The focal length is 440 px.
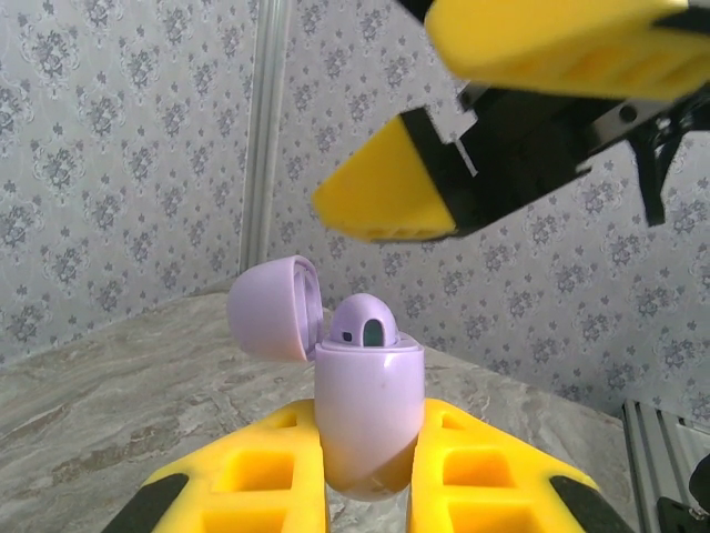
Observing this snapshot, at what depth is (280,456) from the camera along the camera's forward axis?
0.068 meters

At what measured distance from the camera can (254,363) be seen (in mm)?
609

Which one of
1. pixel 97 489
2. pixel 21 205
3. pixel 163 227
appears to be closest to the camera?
pixel 97 489

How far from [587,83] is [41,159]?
0.612 metres

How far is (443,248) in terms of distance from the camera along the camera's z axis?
754 mm

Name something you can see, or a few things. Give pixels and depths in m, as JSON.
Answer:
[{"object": "open lilac charging case", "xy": [366, 410], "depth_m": 0.071}]

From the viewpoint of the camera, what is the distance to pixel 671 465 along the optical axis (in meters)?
0.548

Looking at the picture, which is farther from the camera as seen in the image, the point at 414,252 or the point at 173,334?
the point at 414,252

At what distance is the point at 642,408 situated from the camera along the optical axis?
0.663 meters

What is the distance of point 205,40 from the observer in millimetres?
680

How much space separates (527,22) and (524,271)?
67.3 centimetres

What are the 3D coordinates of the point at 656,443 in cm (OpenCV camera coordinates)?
(40.2, 23.9, 58.5)

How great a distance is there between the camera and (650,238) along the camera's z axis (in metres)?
0.616

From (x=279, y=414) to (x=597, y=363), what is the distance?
73.6 cm

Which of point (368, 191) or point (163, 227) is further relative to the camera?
point (163, 227)

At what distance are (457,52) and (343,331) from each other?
56mm

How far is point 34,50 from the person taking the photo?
48.0 cm

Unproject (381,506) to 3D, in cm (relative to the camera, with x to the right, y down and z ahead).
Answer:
(2.0, 23.4, 42.2)
